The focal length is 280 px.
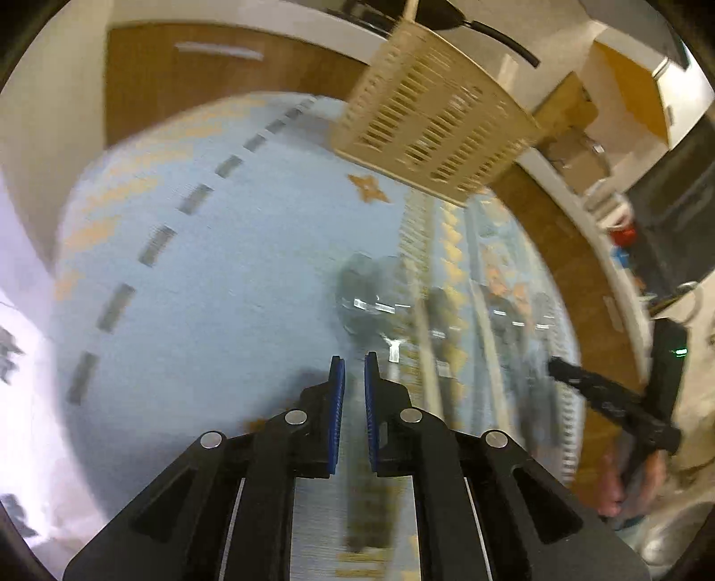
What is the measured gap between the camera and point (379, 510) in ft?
0.376

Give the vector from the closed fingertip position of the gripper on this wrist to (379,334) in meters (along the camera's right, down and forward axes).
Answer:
(0.014, -0.012, 0.036)

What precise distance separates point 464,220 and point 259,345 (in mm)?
271

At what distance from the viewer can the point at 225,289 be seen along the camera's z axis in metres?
0.131

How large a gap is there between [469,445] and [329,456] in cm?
3.9

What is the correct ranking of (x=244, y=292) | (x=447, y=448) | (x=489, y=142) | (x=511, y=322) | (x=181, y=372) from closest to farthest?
(x=447, y=448) < (x=181, y=372) < (x=244, y=292) < (x=489, y=142) < (x=511, y=322)

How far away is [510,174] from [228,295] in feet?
2.054

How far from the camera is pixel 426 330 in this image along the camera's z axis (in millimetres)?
188

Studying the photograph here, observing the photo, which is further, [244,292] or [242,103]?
[242,103]

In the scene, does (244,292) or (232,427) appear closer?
(232,427)

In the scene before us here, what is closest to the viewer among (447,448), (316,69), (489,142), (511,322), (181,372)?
(447,448)

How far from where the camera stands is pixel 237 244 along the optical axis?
146mm

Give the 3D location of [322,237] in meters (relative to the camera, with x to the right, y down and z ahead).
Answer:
(-0.023, -0.039, 0.179)

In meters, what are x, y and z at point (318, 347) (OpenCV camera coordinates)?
(-0.021, 0.027, 0.144)

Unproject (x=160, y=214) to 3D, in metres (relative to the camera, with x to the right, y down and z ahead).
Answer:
(-0.117, -0.049, 0.127)

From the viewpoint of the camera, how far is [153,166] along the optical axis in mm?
135

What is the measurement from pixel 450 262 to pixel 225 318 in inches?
7.70

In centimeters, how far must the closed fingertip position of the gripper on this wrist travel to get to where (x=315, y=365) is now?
2.3

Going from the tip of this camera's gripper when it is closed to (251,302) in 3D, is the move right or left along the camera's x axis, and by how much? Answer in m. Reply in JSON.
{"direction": "left", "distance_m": 0.055}

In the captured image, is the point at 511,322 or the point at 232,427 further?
the point at 511,322

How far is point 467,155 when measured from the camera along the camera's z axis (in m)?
0.239

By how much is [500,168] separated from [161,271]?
0.331 meters

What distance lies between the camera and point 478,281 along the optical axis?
0.835 ft

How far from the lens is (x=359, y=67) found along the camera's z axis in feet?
0.995

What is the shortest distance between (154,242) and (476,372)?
0.776ft

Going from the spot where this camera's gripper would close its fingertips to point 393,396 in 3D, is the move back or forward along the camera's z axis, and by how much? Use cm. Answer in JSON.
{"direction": "back", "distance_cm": 4.0}

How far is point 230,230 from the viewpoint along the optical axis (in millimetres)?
147
